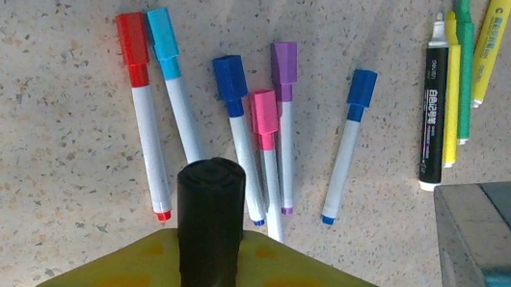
Query: Drag the red cap at 130,24 horizontally toward the nearest side edge of the frame. Which of its sides is at the back, right or left?
Result: right
Query: To push the light blue cap at 162,39 toward the pink cap at 263,102, should I put my hand on the left or right side of the light blue cap at 162,39, as seen from the camera?
Result: left
Query: If the robot finishes with the dark blue cap at 227,65 and moves on to the red cap at 130,24, is its sideways motion in the image to the right or left?
Result: left
Query: Does nudging the pink cap at 263,102 toward the right edge of the picture mean closing in on the light blue cap at 162,39 sideways?
Result: no
